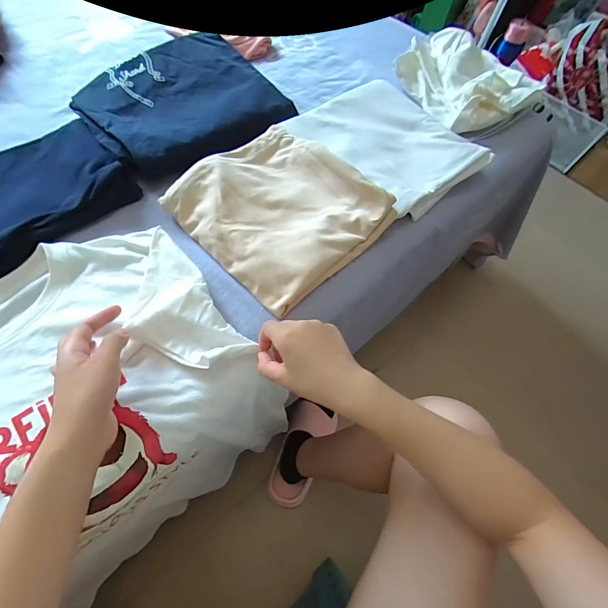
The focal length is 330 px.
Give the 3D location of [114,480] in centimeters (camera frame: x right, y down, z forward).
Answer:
(-17.9, 16.7, 31.6)

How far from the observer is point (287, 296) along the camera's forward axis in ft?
1.285

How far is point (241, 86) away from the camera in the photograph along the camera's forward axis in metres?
0.549

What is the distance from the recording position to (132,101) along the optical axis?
1.667ft

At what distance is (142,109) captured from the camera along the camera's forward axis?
0.504 metres

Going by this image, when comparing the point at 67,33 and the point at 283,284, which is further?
the point at 67,33

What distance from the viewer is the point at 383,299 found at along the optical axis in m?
0.525

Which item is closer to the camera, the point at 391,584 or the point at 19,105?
the point at 391,584

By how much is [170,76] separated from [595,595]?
0.761 meters

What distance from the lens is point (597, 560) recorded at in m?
0.251

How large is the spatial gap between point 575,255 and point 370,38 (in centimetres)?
108.6

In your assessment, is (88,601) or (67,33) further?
(67,33)

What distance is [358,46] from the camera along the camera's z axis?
660mm

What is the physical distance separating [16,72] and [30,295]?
0.456 m

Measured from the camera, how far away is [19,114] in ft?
1.748

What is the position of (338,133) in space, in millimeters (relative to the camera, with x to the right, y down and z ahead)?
(54, -271, 532)

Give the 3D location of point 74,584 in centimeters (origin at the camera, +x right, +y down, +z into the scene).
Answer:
(-34.9, 42.8, 51.0)

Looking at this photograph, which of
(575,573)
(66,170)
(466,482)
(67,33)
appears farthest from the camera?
(67,33)

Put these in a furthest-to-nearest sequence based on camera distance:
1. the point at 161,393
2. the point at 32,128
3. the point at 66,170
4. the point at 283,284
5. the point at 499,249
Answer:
1. the point at 499,249
2. the point at 32,128
3. the point at 66,170
4. the point at 283,284
5. the point at 161,393

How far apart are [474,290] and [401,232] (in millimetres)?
687

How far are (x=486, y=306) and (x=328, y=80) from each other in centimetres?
78.8

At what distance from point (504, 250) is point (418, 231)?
0.471m

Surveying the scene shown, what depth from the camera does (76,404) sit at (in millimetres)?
250
